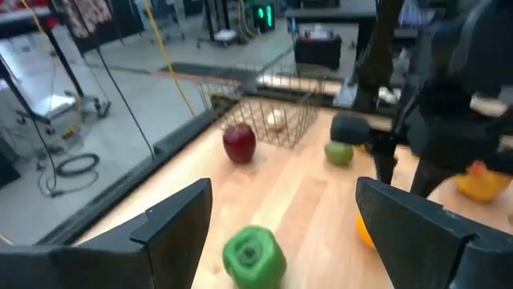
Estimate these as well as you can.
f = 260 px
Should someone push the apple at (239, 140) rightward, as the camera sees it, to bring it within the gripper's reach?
Yes.
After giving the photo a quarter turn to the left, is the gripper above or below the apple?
Above.
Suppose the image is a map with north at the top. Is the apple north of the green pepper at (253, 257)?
Yes.
